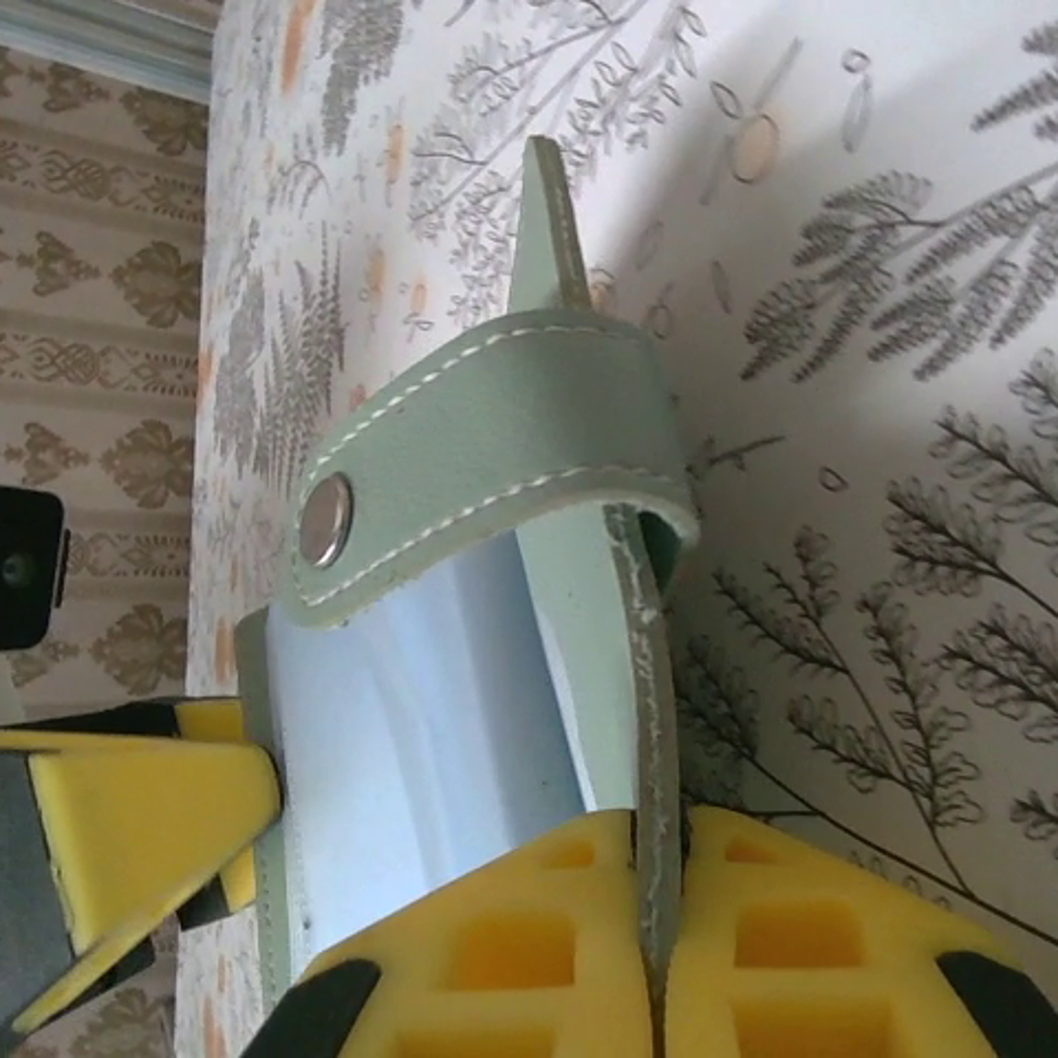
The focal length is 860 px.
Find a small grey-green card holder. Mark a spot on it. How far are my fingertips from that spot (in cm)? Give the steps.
Where the fingertips would meet: at (656, 856), depth ≈ 9.3 cm
Small grey-green card holder: at (534, 430), depth ≈ 7.6 cm
Ahead = object depth − fingertip depth = 7.6 − 9.3 = -1.7 cm
Right of the fingertips ≈ -1.1 cm
Down from the fingertips ≈ -4.4 cm
Total distance = √(ahead² + right² + down²) = √((-1.7)² + (-1.1)² + (-4.4)²) = 4.8 cm
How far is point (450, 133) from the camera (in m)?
0.213
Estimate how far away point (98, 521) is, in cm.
62.9
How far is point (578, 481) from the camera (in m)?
0.074
